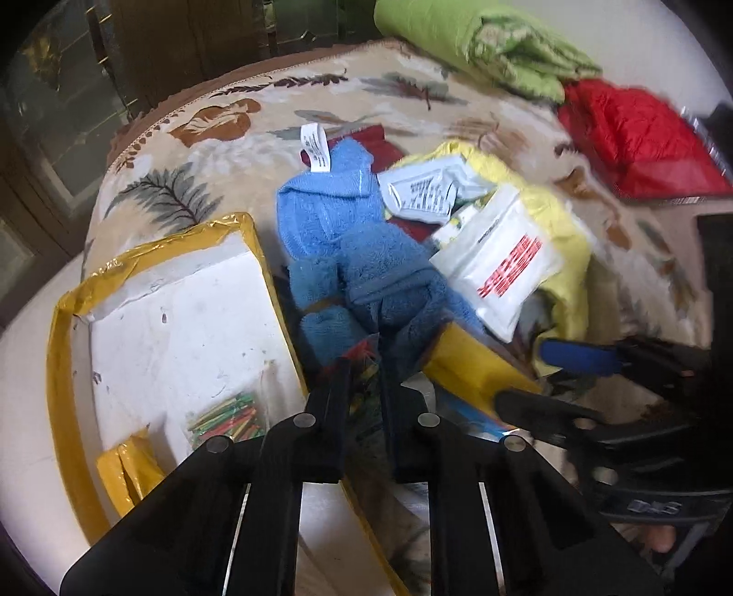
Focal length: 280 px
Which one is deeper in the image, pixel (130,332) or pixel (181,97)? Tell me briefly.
Of the pair pixel (181,97) and pixel (130,332), the one farther out is pixel (181,97).

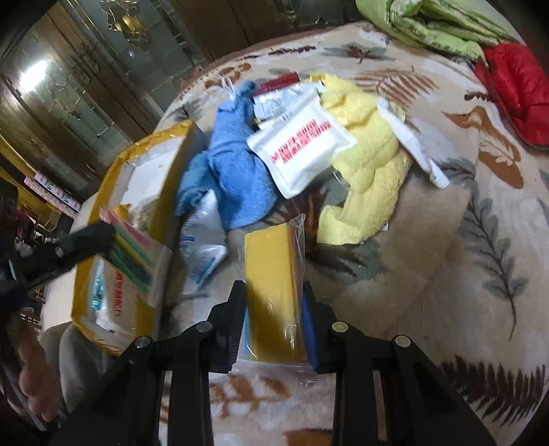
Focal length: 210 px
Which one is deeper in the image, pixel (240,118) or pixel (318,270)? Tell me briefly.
Of the pair pixel (318,270) and pixel (240,118), the one farther out is pixel (240,118).

